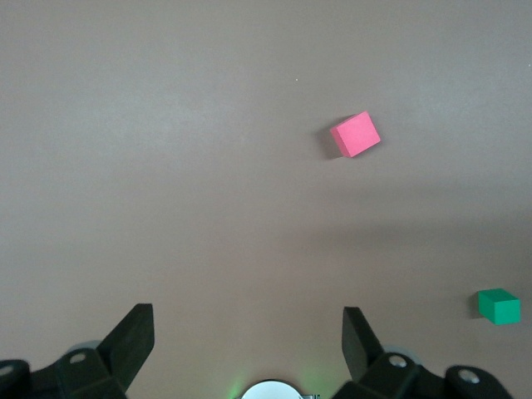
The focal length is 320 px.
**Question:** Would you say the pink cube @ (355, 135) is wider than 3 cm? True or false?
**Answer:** true

